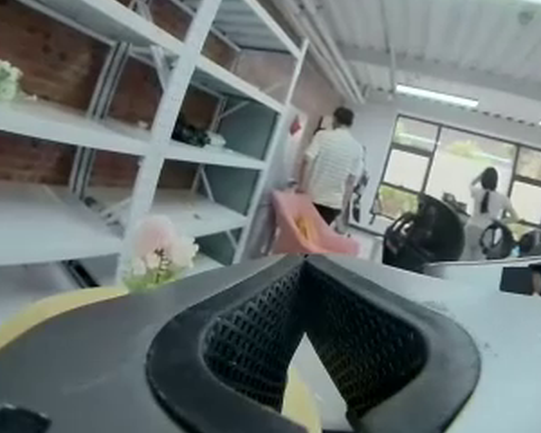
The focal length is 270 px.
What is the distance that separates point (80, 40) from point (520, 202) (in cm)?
676.1

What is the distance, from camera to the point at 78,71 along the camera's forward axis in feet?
3.742

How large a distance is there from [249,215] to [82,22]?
1590 mm

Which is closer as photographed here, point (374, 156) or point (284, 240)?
point (284, 240)

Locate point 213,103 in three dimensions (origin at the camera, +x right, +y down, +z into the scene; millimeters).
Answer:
(-482, -890, 2075)

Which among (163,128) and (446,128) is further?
(446,128)

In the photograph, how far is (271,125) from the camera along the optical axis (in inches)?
75.68

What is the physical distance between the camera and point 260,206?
2143 millimetres

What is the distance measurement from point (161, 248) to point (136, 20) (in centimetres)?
77.1

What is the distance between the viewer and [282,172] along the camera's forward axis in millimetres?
2281

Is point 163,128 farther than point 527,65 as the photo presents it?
No

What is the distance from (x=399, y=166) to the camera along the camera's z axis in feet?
17.135

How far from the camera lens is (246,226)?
2049mm

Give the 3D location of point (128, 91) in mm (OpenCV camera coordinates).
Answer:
(-876, -694, 1436)

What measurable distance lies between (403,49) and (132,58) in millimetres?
3237

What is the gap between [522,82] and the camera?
237.7 centimetres

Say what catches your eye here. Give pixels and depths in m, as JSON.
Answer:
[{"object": "flowers", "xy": [154, 251], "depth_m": 0.427}]

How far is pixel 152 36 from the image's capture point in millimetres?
783
